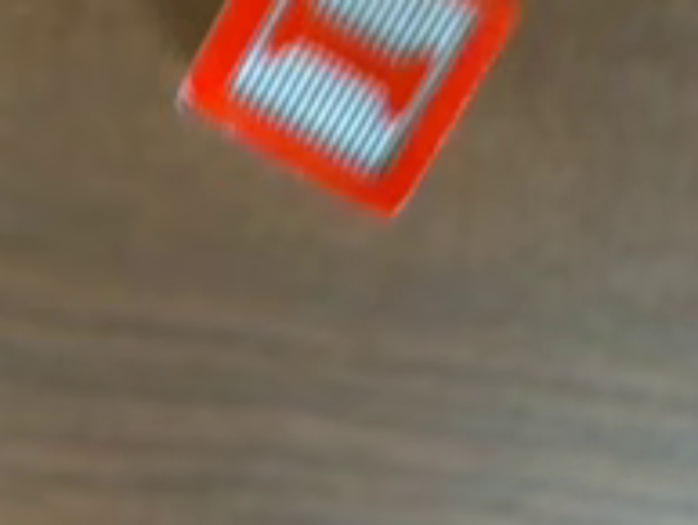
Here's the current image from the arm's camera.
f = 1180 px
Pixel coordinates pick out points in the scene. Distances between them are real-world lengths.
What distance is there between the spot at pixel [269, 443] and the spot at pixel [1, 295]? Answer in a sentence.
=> My estimate is 4.7 centimetres.
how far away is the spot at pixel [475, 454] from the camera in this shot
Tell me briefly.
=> Roughly 18.7 centimetres from the viewpoint.
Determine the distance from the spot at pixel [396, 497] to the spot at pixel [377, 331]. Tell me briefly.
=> 2.8 centimetres or so.
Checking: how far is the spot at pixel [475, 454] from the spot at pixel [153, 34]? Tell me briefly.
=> approx 8.1 centimetres
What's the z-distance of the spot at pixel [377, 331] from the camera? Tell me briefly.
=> Roughly 18.1 centimetres.
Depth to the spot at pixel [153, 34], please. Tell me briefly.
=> Approximately 16.8 centimetres.
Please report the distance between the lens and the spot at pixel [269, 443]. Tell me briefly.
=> Around 18.4 centimetres.
